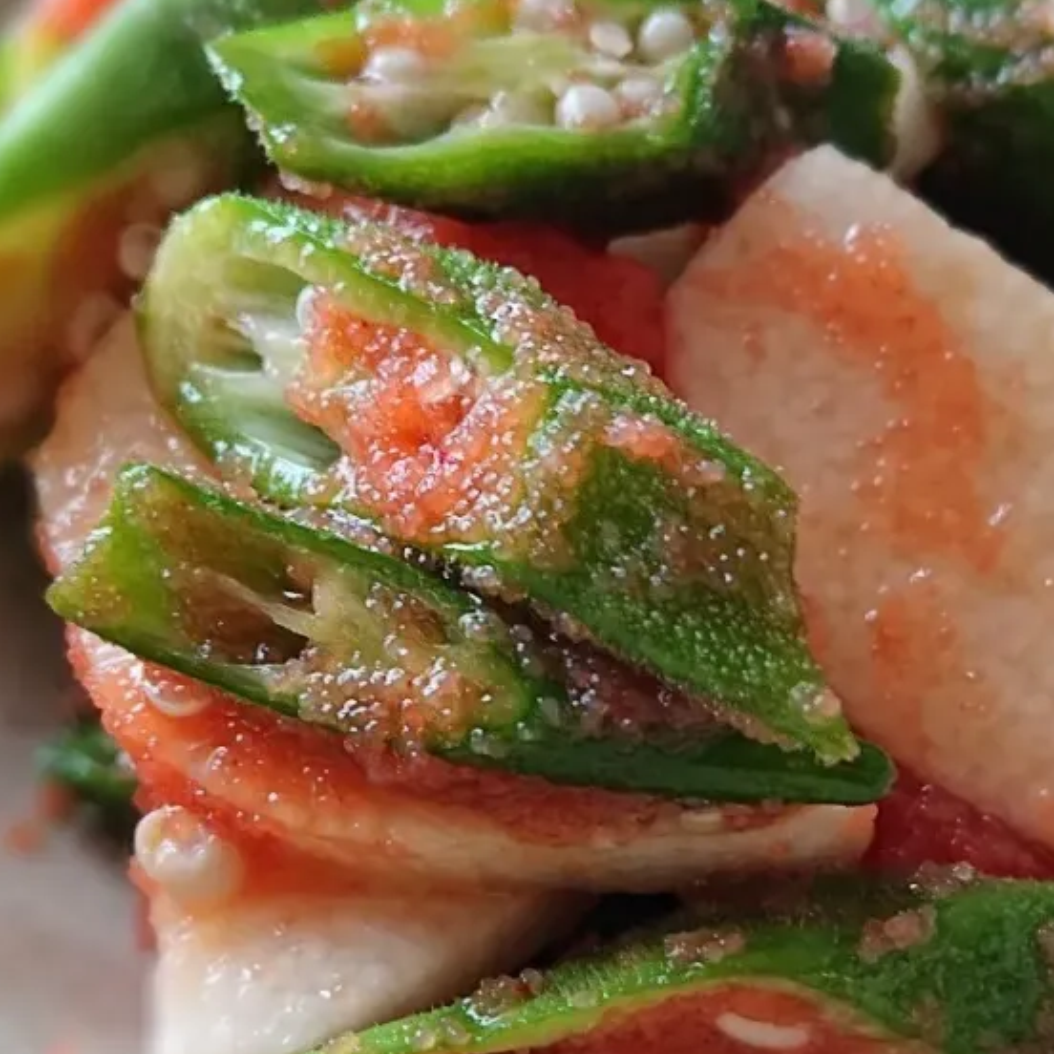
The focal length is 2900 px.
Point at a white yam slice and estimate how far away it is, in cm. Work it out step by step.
Location: (348, 781)
Opposite edges: (39, 541), (846, 867)
Size in pixels = sqrt((846 - 39)^2 + (867 - 541)^2) = 870 px
Physical size: about 3.7 cm
Distance = focal length * physical size / size in pixels = 2900 * 3.7 / 870 = 12.3 cm
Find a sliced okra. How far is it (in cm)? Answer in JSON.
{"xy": [795, 1030], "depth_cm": 12.3}
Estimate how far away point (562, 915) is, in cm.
12.8
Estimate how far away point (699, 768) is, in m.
0.120
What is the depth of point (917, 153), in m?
0.142
